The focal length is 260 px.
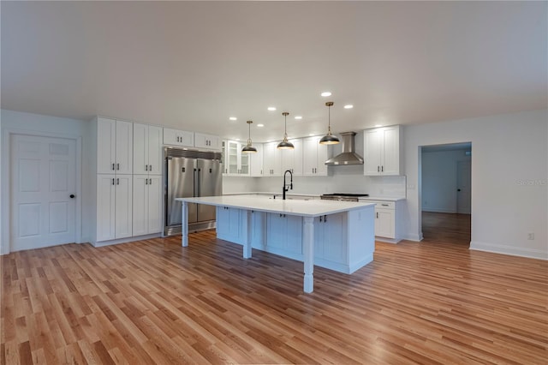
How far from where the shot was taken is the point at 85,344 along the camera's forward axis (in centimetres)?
193

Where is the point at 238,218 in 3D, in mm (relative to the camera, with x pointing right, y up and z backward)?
(-664, -664, -4844)

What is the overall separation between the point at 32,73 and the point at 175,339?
307cm

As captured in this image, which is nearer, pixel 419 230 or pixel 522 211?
pixel 522 211

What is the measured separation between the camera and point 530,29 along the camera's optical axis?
1929mm

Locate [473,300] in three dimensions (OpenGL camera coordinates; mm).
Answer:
(2034, -1198, -2639)

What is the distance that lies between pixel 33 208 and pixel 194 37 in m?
4.65

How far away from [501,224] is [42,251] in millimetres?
7815

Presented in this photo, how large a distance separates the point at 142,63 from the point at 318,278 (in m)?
3.05

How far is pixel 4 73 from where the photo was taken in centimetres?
275

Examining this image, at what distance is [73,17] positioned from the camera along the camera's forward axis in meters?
1.83

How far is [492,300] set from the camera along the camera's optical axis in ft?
8.68

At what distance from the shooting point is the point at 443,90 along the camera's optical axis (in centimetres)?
322

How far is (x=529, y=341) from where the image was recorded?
1.97m

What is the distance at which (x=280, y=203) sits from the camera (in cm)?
381

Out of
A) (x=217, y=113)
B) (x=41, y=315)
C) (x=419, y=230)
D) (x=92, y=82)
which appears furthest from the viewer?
(x=419, y=230)

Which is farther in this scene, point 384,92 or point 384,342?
point 384,92

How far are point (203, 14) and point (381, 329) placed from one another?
8.99 ft

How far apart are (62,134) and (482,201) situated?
7.70 meters

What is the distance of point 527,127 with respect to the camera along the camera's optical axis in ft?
13.8

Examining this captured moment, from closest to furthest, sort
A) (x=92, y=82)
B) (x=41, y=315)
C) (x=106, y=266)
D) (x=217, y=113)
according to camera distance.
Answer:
(x=41, y=315) < (x=92, y=82) < (x=106, y=266) < (x=217, y=113)

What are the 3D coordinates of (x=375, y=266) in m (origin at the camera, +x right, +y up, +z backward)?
(1.43, -1.19, -3.65)

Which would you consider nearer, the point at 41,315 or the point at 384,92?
the point at 41,315
